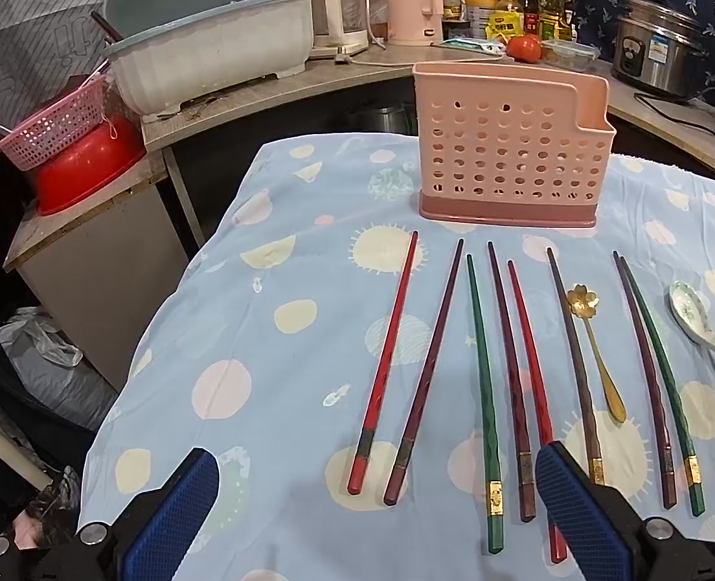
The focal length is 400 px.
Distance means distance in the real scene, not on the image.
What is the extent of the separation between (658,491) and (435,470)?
14.5 cm

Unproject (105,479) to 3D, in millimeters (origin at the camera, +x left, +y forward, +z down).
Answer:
(176, 211, 124)

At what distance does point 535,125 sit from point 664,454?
27.5 cm

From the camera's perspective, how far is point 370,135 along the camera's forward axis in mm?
530

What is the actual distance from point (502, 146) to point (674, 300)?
203 millimetres

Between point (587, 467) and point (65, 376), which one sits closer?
point (587, 467)

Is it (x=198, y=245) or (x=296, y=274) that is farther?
(x=198, y=245)

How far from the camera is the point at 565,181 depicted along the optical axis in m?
0.331

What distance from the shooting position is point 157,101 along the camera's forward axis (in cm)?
60.6

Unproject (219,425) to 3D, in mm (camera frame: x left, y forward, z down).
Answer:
(90, 237, 85)

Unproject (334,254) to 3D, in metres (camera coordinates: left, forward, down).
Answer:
(0.020, 0.351, -0.032)

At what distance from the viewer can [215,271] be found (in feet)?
1.142

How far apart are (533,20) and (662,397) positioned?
1258 millimetres

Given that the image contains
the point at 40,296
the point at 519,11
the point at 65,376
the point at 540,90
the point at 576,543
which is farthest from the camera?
the point at 519,11

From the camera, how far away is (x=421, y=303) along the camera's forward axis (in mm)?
302

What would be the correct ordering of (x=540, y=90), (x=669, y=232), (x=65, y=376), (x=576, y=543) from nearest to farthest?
(x=576, y=543), (x=540, y=90), (x=669, y=232), (x=65, y=376)

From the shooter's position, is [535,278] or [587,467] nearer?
[587,467]

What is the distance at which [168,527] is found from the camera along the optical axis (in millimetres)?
74

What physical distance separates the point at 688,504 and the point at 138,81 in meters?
0.874

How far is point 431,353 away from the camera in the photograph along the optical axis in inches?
10.44

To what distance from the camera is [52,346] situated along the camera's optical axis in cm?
67.0

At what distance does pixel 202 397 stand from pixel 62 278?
58.9 cm

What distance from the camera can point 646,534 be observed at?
0.055 meters
